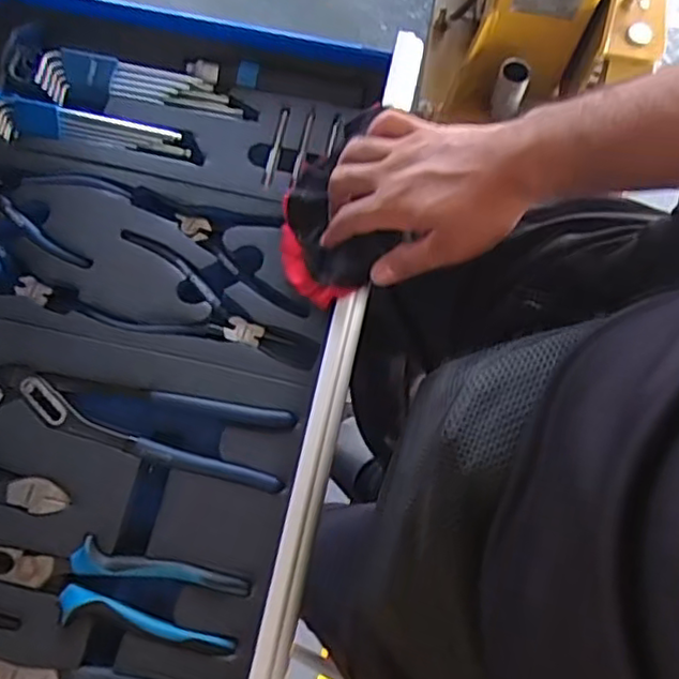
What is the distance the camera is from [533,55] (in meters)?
1.35

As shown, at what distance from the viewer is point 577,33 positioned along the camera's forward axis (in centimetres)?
128.9

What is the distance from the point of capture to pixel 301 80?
60.4 cm

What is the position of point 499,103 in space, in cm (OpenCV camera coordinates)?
(31.3, -46.2, 134.8)

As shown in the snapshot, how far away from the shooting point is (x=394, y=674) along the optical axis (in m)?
0.41

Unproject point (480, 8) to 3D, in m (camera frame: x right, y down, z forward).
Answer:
(0.290, -0.683, 1.421)

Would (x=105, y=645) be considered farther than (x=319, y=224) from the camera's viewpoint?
No

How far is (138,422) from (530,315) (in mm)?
292

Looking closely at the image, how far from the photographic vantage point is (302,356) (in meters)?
0.53

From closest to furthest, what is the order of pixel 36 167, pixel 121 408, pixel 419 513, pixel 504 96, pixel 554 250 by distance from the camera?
pixel 419 513 → pixel 554 250 → pixel 121 408 → pixel 36 167 → pixel 504 96

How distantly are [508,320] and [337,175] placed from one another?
160mm

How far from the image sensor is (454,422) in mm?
359

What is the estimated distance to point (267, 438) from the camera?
1.666 feet

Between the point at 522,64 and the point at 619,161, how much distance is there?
1.05 metres

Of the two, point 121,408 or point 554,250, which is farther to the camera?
point 121,408

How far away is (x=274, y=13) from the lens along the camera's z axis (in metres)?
1.76

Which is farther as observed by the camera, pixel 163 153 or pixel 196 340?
pixel 163 153

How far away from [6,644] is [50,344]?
213mm

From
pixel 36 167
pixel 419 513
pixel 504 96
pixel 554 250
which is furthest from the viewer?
pixel 504 96

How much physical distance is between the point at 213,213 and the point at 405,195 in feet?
0.63

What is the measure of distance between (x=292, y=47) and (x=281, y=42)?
1.2cm

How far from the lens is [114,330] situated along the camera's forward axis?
53.3 cm

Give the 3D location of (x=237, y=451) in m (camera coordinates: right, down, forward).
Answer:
(-0.075, 0.082, 0.505)
